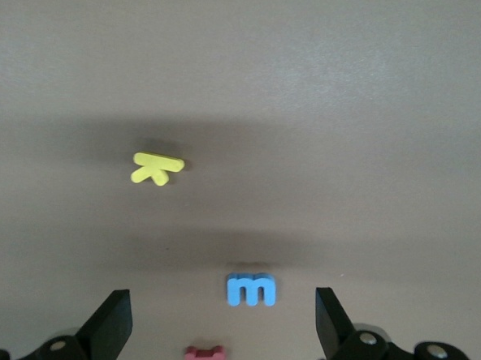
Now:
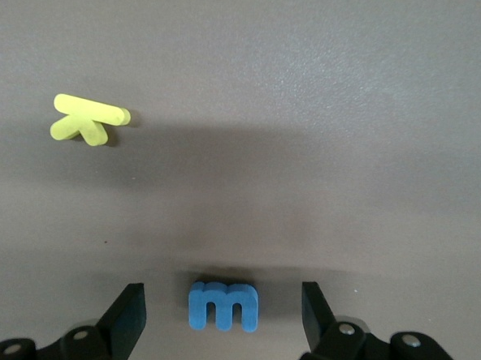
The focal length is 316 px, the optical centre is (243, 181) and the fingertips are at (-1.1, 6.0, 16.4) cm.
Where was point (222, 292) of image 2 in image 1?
[250, 279]
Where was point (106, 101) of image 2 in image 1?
[169, 154]
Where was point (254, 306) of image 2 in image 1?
[273, 288]
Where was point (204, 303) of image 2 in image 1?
[238, 287]
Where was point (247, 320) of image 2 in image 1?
[268, 298]
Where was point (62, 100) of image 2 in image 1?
[139, 156]
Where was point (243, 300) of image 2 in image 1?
[265, 284]
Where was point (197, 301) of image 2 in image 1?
[233, 286]
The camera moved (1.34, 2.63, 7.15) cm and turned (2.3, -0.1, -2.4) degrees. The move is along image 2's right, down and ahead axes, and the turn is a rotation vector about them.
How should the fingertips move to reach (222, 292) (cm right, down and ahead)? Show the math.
Match in image 1: (250, 279)
Lens distortion: small
Corrected for the turn = (250, 279) rotated by (-2.3, 0.1, 2.4) degrees = (246, 293)
Shift in x = 246 - 222 = 24 px
Pixels from centre = 246 - 243 = 3 px
Depth = (focal length · move right - pixels from centre · move ahead) / shift = (316 · 1.34 - 3 · 7.15) / 24 = (423.44 - 21.45) / 24 = 401.99 / 24 = 16.7 cm
Right of the camera = (x - centre x) · depth / focal length = (222 - 243) · 16.7 / 316 = -1.1 cm
Down from the camera = (y - centre y) · depth / focal length = (292 - 181) · 16.7 / 316 = 5.9 cm
From the fingertips = (right, down, depth) - fingertips = (-1.1, 5.9, 16.7) - (-1.1, 6.0, 16.4) = (0.0, -0.1, 0.3) cm
If I closed now, would that point be between the fingertips? yes
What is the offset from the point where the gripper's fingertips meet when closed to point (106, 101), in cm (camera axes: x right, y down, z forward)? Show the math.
Match in image 1: (169, 154)
Lens distortion: small
Corrected for the turn = (169, 154) rotated by (-2.3, 0.1, 2.4) degrees = (171, 164)
Shift in x = 171 - 106 = 65 px
Pixels from centre = 171 - 243 = -72 px
Depth = (focal length · move right - pixels from centre · move ahead) / shift = (316 · 1.34 - (-72) · 7.15) / 65 = (423.44 - (-514.8)) / 65 = 938.24 / 65 = 14.4 cm
Right of the camera = (x - centre x) · depth / focal length = (106 - 243) · 14.4 / 316 = -6.2 cm
Down from the camera = (y - centre y) · depth / focal length = (101 - 181) · 14.4 / 316 = -3.6 cm
From the fingertips = (right, down, depth) - fingertips = (-6.2, -3.6, 14.4) - (-1.1, 6.0, 16.4) = (-5.1, -9.6, -2.0) cm
If I closed now, would that point be between the fingertips? no
